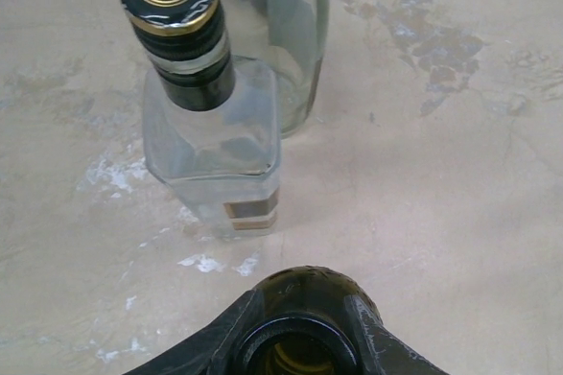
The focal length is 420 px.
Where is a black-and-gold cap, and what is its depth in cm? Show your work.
Location: (179, 26)
Opposite edges: (134, 30), (223, 30)
Apparent size = 223 − 134 = 89 px
Real size ≈ 2.6 cm
Depth = focal length × real size ÷ apparent size = 420 × 2.6 ÷ 89 = 12.3 cm
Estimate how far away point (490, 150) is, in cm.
43.1
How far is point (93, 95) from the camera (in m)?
0.392
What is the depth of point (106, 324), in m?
0.360
